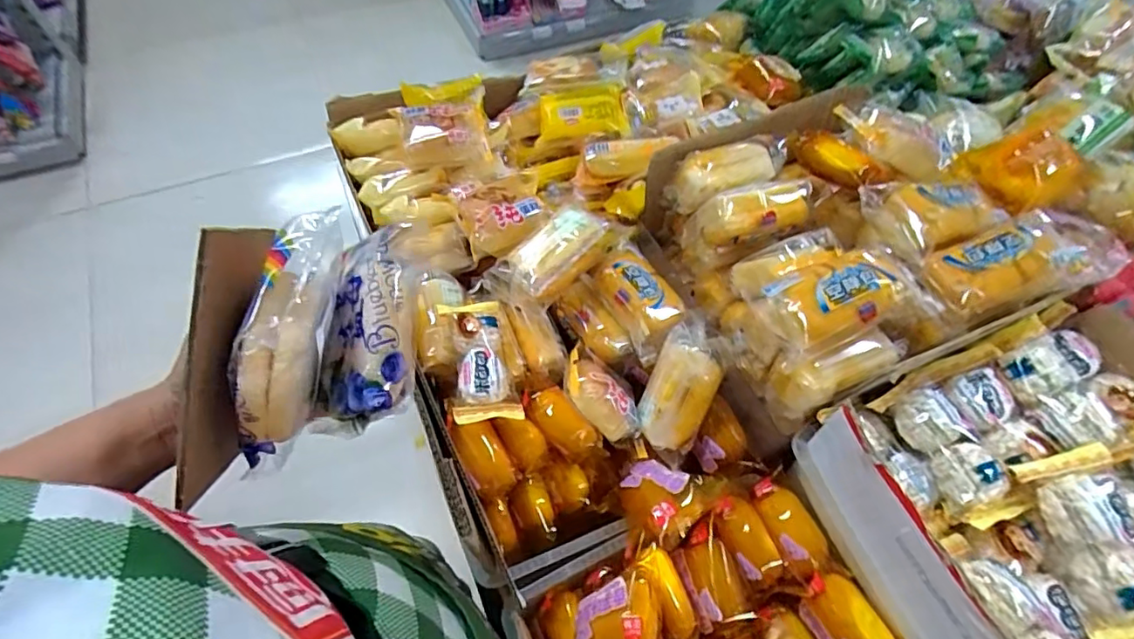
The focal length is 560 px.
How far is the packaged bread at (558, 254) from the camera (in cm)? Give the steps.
Endpoints: (515, 289), (601, 216)
True span ≈ 11.9 cm
Span in the image = sqrt((601 - 515)^2 + (289 - 216)^2) = 113 px
Distance from the camera = focal length * true span / span in the image = 560 * 11.9 / 113 = 59.0 cm
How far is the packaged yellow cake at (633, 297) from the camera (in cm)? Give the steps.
Endpoints: (611, 250), (665, 338)
True span ≈ 11.0 cm
Span in the image = sqrt((665 - 611)^2 + (338 - 250)^2) = 103 px
Distance from the camera = focal length * true span / span in the image = 560 * 11.0 / 103 = 59.8 cm
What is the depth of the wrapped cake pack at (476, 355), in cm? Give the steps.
Endpoints: (475, 302), (487, 420)
True span ≈ 11.6 cm
Span in the image = sqrt((487 - 475)^2 + (420 - 302)^2) = 119 px
Distance from the camera = focal length * true span / span in the image = 560 * 11.6 / 119 = 54.6 cm
